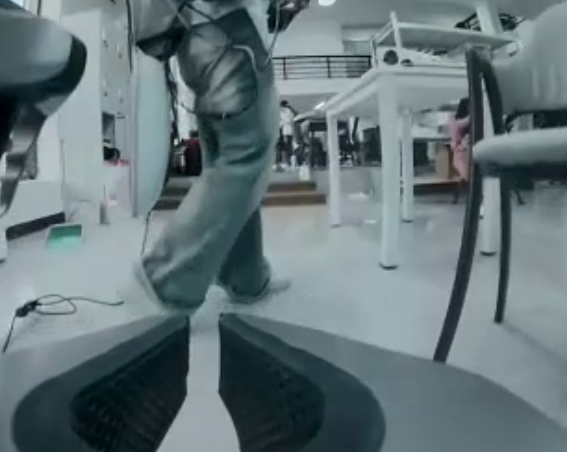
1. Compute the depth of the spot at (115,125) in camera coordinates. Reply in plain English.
Relative to the camera, the spot at (115,125) sits at a depth of 1.997m.
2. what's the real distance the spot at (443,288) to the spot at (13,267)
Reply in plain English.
Going straight from the spot at (443,288) to the spot at (13,267) covers 1.742m.
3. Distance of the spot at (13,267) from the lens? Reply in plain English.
The image puts the spot at (13,267) at a depth of 0.926m.
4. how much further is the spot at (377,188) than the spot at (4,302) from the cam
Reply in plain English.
Depth-wise, the spot at (377,188) exceeds the spot at (4,302) by 2.660m.
